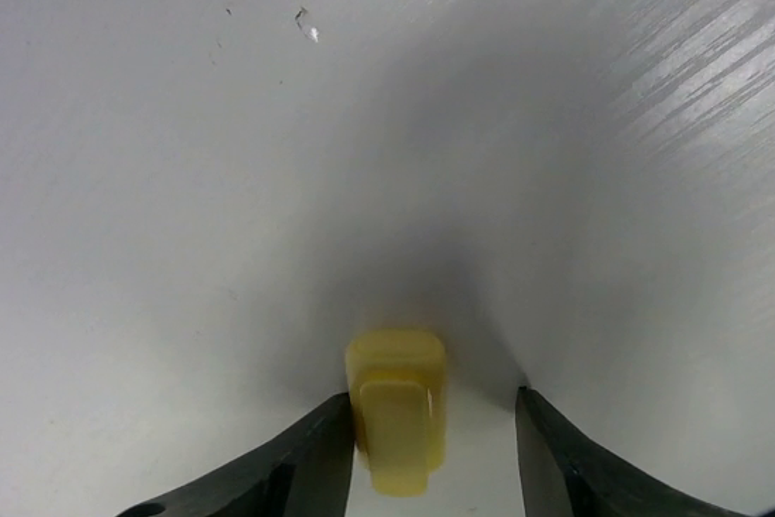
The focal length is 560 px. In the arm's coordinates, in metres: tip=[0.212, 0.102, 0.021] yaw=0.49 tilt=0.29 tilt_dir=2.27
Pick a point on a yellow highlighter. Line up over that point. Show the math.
Yellow highlighter: at (393, 366)
Spot straight below the gripper: (435, 403)
Offset right in the picture ~ -0.008 m
Offset up in the picture ~ 0.018 m
Picture right, in the arm's axes = (cos(yaw), sin(yaw)) = (cos(0.49), sin(0.49)) = (0.882, 0.471)
Picture up, in the arm's axes = (-sin(yaw), cos(yaw)) = (-0.471, 0.882)
Move = offset right * picture right + offset up * picture up = -0.008 * (0.882, 0.471) + 0.018 * (-0.471, 0.882) = (-0.016, 0.012) m
New position = tip + move = (0.212, 0.102) + (-0.016, 0.012) = (0.196, 0.114) m
Length of the move = sqrt((-0.016)**2 + 0.012**2) = 0.02000 m
Lined up before moving (within 0.02 m)? 0.02000 >= 0.02, so no
